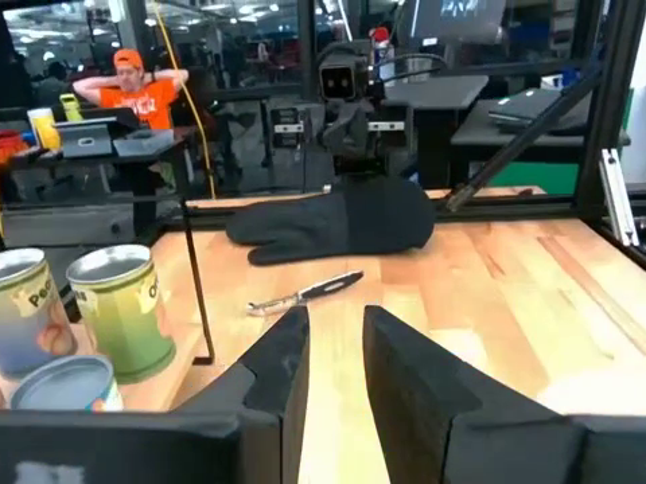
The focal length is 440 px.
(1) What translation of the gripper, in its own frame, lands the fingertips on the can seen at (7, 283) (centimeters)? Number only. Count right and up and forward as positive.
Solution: [-24.1, -9.1, 21.9]
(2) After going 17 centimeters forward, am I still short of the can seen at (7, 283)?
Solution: yes
